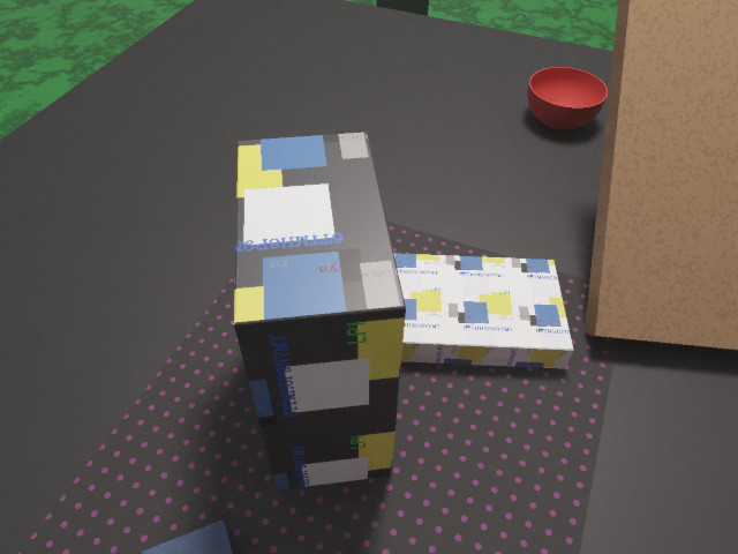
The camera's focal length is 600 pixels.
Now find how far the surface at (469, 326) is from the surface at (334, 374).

17.5 centimetres.

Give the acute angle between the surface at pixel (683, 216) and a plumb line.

47 deg.

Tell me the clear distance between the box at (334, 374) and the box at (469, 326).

1.1 centimetres.

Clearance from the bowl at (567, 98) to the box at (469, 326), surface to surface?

20.4 centimetres.

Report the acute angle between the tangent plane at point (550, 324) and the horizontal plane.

0 deg.

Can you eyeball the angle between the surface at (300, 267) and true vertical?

90 deg.

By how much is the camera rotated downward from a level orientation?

48 deg.

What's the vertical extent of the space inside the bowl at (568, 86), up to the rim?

3.5 centimetres.

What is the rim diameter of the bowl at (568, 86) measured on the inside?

7.9 centimetres.

